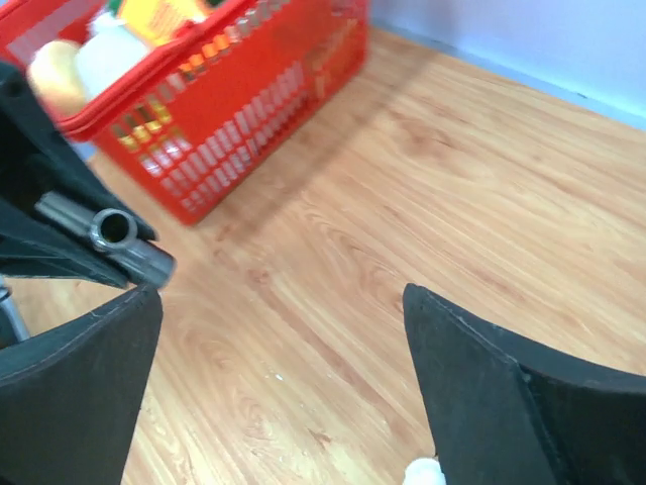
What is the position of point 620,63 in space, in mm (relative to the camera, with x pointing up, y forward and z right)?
(206, 523, 340)

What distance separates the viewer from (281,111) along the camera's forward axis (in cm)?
58.1

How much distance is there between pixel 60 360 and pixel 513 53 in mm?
677

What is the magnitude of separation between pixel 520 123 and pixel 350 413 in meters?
0.412

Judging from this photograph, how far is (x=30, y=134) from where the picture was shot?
0.210m

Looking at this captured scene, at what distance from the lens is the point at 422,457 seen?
39.8 centimetres

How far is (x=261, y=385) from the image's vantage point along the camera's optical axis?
1.497 ft

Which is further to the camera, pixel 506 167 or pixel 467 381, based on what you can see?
pixel 506 167

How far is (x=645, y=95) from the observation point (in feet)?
1.734

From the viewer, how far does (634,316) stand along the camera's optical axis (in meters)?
0.427

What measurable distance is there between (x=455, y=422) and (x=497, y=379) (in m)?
0.027

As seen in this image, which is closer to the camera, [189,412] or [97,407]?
[97,407]

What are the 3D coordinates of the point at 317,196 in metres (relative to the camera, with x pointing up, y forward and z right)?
(0.060, 0.570, -0.009)

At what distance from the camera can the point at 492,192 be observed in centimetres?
52.4

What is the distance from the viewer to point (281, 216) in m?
0.564

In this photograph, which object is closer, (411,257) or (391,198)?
(411,257)

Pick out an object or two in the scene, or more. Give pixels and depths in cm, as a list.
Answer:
- red basket (266, 131): 58.2 cm

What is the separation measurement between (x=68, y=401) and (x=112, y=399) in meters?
0.022
